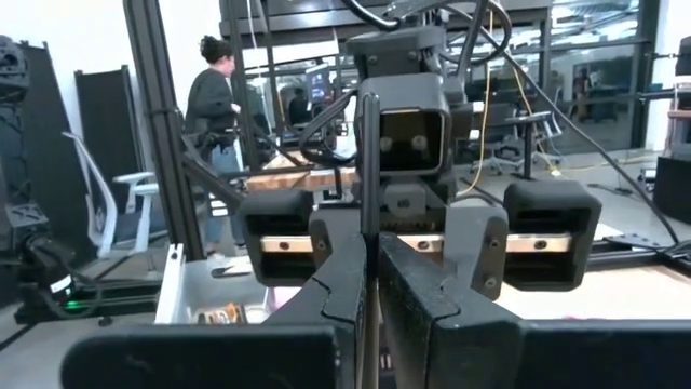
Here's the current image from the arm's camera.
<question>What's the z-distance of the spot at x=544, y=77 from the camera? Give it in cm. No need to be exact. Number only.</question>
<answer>466</answer>
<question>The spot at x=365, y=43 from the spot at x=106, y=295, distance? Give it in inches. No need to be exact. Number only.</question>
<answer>23</answer>
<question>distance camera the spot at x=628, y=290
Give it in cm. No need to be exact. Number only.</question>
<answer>48</answer>
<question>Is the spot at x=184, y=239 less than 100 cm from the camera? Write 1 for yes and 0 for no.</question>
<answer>1</answer>
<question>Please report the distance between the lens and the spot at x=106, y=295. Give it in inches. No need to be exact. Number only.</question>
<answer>22</answer>
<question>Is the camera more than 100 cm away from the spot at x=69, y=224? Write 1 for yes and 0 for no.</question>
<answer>1</answer>
